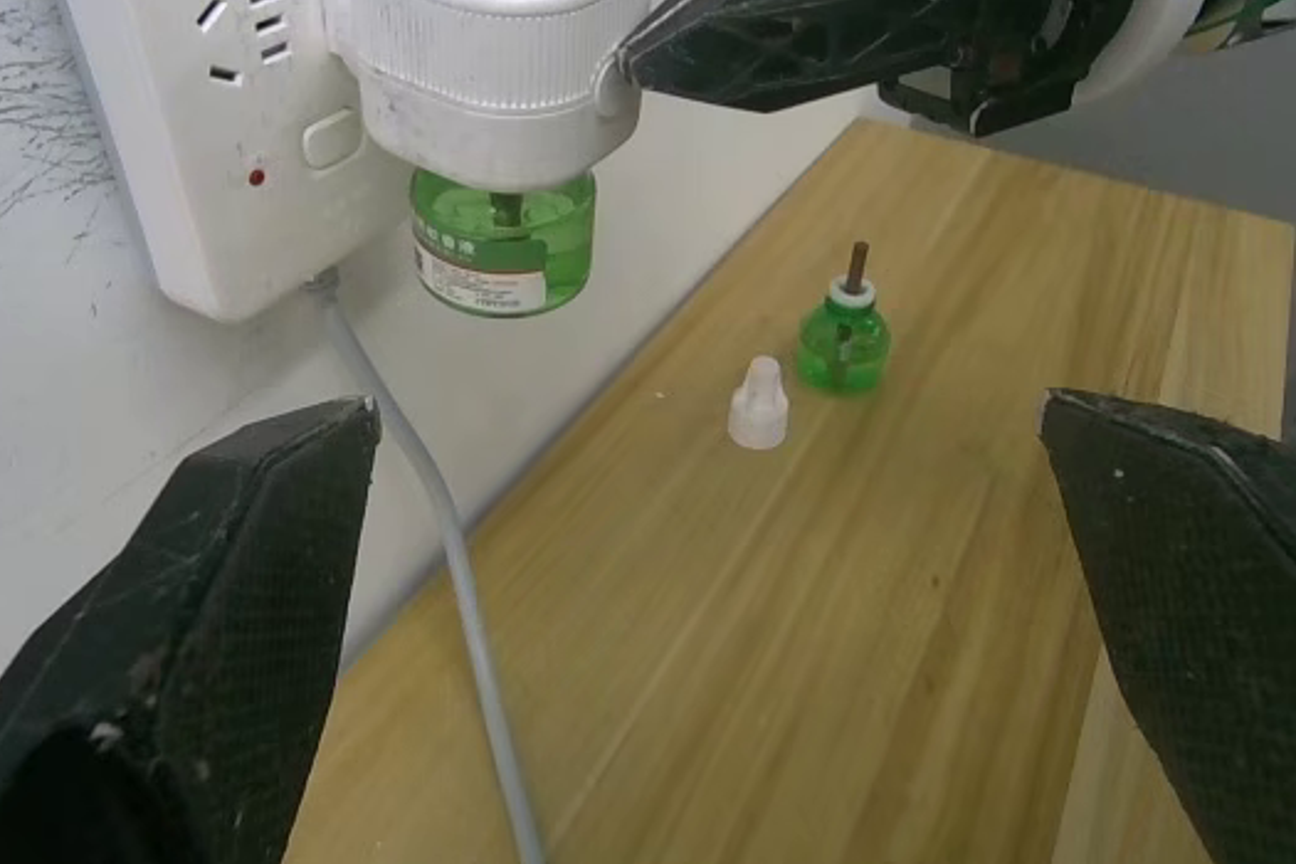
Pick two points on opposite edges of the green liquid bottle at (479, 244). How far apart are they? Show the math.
True span ≈ 3.9 cm
Edge pixels: (415, 243), (590, 246)
Span in pixels = √((590 − 415)² + (246 − 243)²) = 175 px
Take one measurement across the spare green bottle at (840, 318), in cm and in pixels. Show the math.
True span ≈ 3.7 cm
Edge pixels: (803, 318), (884, 318)
Span in pixels = 884 − 803 = 81 px
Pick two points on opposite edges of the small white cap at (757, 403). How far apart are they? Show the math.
True span ≈ 4.3 cm
Edge pixels: (757, 356), (757, 450)
Span in pixels = 450 − 356 = 94 px
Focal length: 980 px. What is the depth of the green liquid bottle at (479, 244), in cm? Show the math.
Distance = focal length × true span / span in pixels = 980 × 3.9 / 175 = 21.8 cm
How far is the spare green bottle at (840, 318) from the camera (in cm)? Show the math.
Distance = focal length × true span / span in pixels = 980 × 3.7 / 81 = 44.8 cm
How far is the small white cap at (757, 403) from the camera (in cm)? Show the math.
Distance = focal length × true span / span in pixels = 980 × 4.3 / 94 = 44.8 cm
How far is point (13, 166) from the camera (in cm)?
19.2
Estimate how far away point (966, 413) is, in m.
0.453
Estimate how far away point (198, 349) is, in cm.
24.8
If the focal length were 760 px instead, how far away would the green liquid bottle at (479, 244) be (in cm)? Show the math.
Distance = focal length × true span / span in pixels = 760 × 3.9 / 175 = 16.9 cm
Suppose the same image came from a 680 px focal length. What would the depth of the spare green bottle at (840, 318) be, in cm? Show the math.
Distance = focal length × true span / span in pixels = 680 × 3.7 / 81 = 31.1 cm
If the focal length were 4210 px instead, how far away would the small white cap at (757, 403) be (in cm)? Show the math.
Distance = focal length × true span / span in pixels = 4210 × 4.3 / 94 = 192.6 cm
